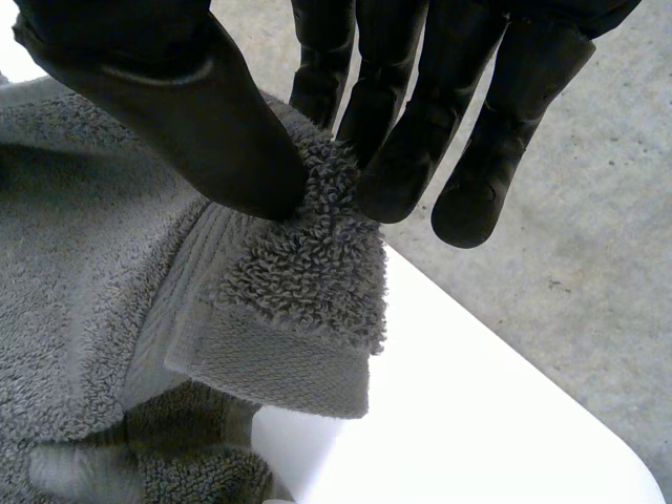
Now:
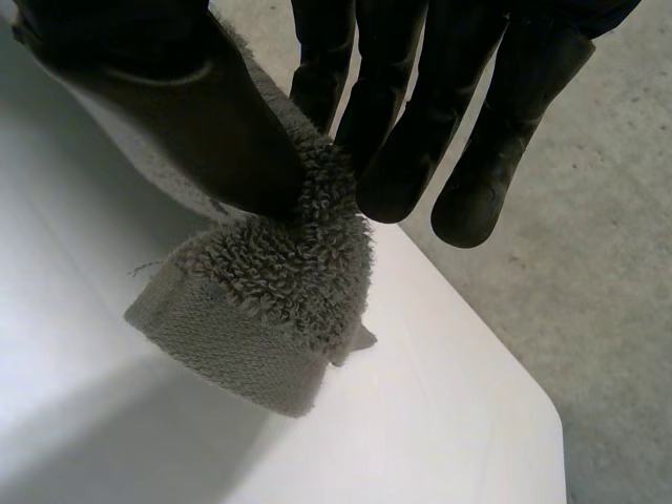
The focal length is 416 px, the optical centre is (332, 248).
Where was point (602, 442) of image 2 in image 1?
out of view
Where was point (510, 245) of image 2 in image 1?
[548, 267]
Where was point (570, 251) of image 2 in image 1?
[624, 264]
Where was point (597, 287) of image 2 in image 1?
[668, 303]
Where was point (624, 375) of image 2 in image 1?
out of view
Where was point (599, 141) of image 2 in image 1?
[637, 128]
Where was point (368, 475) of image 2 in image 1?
out of view
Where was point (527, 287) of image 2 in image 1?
[577, 314]
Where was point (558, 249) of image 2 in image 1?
[608, 264]
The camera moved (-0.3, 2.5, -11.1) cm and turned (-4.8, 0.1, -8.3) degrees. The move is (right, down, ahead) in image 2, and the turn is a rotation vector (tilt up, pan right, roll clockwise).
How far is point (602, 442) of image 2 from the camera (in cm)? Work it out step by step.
Match in image 1: out of view, so can't triangulate
Estimated depth ≈ 65.6 cm
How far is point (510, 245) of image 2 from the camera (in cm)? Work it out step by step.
Match in image 1: (548, 267)
Lens distortion: small
Without the rotation = (548, 267) rotated by (4.8, -0.1, 8.3) degrees = (544, 263)
Disparity in x = 544 - 510 = 34 px
Pixels from centre = 544 - 332 = 212 px
Depth = (focal length × move right - pixels from centre × move ahead) / disparity = (416 × (-0.3) - 212 × (-11.1)) / 34 = (-124.8 - (-2353.2)) / 34 = 2228.4 / 34 = 65.5 cm
